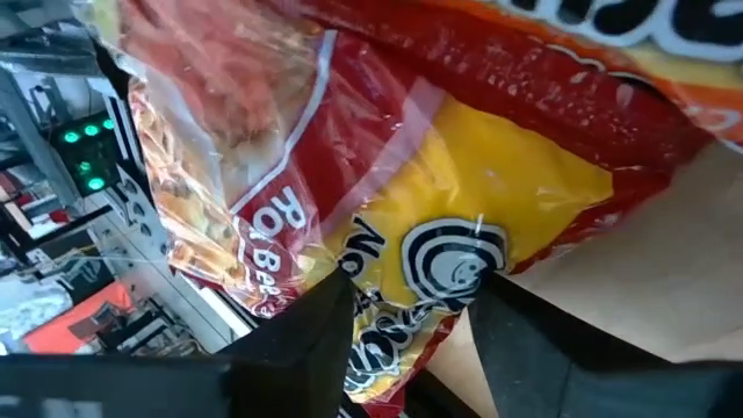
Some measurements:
The estimated depth of the red-and-yellow Maruchan packet near (464, 197) from the camera is eight centimetres.
The left/right displacement of the red-and-yellow Maruchan packet near (464, 197) relative to the tool tip is one centimetre right.
The up/down offset of the red-and-yellow Maruchan packet near (464, 197) from the tool axis, in the tool frame, is three centimetres up.
